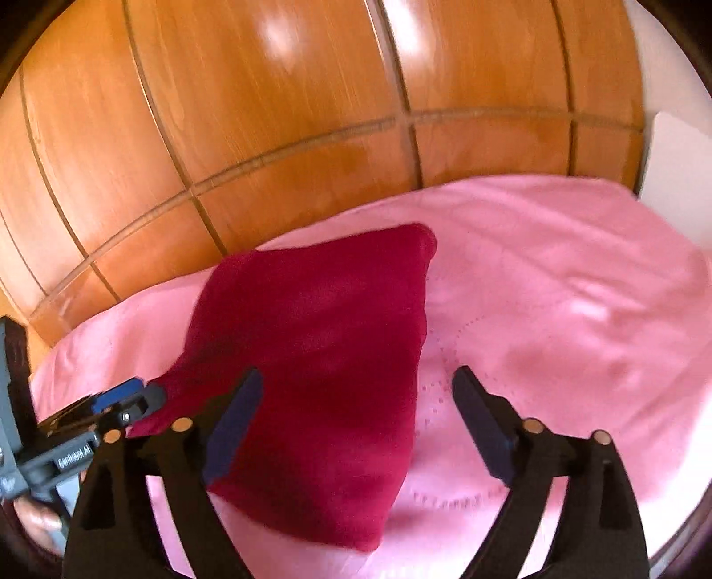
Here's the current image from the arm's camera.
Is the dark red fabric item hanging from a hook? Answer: No, it is lying on the pink surface.
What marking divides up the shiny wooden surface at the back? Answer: Crossing grooved lines forming panels
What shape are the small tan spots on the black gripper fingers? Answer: Round
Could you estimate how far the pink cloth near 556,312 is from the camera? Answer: 20.1cm
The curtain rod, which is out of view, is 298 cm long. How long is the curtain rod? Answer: 298 cm
